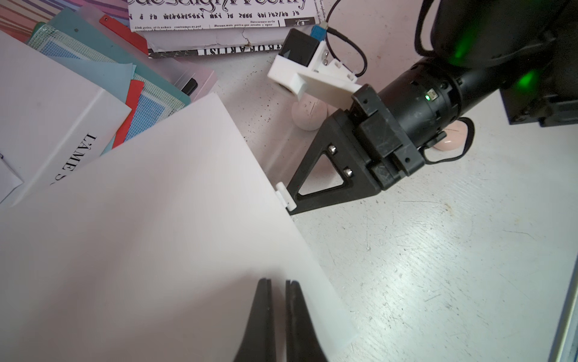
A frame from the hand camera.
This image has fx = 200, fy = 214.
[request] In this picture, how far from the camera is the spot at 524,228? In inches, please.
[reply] Roughly 9.6 inches from the viewpoint.
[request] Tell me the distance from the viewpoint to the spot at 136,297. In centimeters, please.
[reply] It's 10.0 centimeters away.
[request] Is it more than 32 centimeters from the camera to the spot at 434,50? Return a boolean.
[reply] false
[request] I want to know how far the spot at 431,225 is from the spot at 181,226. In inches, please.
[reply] ~10.7 inches
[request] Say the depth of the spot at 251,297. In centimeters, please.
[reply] Depth: 10.0 centimeters.
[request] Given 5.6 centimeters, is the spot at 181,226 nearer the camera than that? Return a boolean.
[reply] false
